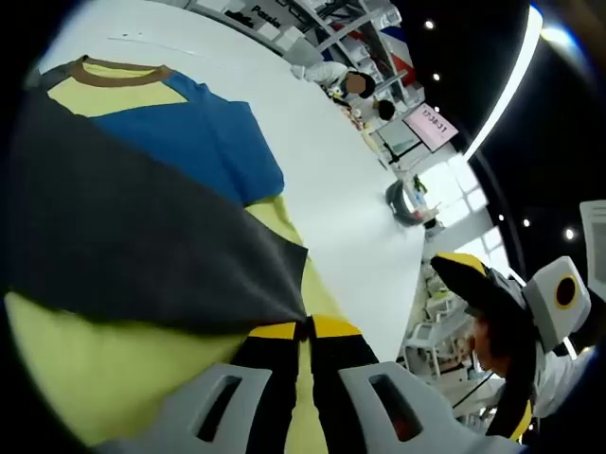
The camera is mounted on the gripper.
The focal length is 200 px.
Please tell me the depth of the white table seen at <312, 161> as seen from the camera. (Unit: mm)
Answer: Close to 306 mm.
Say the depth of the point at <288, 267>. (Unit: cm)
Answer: Its depth is about 15.4 cm.
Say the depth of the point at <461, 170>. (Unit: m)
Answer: Maybe 4.086 m.
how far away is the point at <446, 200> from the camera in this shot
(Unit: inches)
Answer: The point at <446, 200> sits about 175.0 in away.
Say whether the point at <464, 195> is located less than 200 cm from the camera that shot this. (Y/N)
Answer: N
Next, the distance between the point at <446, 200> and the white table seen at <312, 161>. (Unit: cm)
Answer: 560.1 cm
